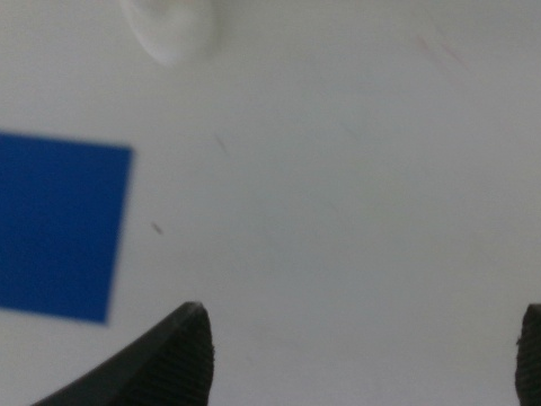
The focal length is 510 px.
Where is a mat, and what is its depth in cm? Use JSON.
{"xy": [45, 226], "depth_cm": 30.1}
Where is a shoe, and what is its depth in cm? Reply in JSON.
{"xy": [171, 26], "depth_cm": 31.5}
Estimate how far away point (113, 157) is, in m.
0.30
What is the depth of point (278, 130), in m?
0.30
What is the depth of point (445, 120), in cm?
28.9
